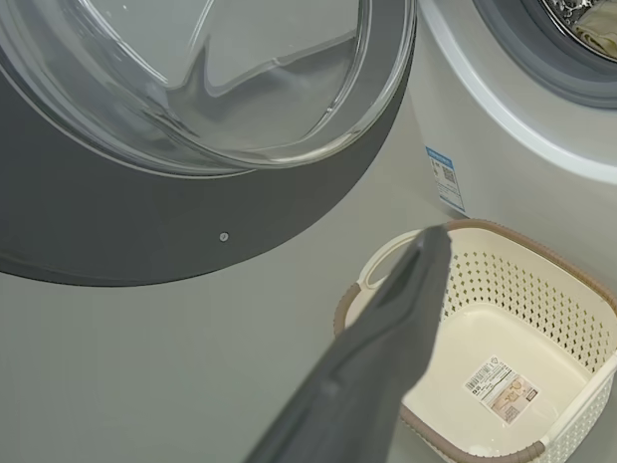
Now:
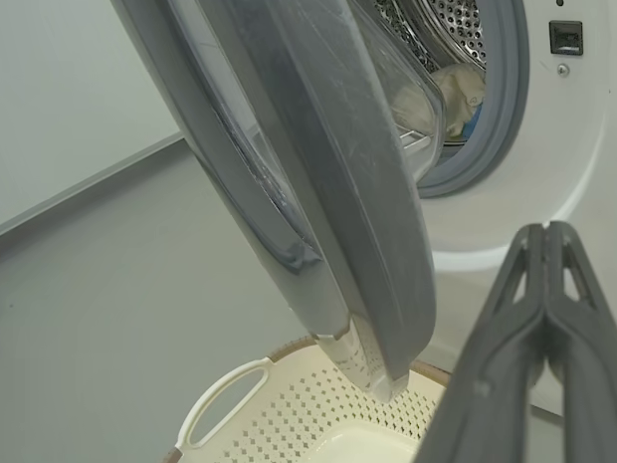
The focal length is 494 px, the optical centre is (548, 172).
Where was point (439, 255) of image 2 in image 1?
[603, 167]
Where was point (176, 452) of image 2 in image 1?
[357, 287]
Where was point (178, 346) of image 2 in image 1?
[341, 211]
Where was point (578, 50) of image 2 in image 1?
out of view
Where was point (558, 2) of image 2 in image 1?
out of view
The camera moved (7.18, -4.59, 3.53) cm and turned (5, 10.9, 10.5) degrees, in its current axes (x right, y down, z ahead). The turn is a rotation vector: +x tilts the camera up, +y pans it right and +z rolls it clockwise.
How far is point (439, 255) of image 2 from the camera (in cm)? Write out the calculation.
In image 1: (603, 167)
Lens distortion: small
Without the rotation = (603, 167) rotated by (-5, -10.9, -10.5) degrees = (511, 209)
Disparity in x = 511 - 439 = 72 px
Pixels from centre = 511 - 548 = -37 px
Depth = (focal length * move right - pixels from centre * move ahead) / disparity = (494 * 7.18 - (-37) * 3.53) / 72 = (3546.92 - (-130.61)) / 72 = 3677.53 / 72 = 51.1 cm
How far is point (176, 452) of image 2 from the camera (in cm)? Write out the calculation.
In image 1: (357, 287)
Lens distortion: too large to triangulate
Depth by eye ~ 45.0 cm
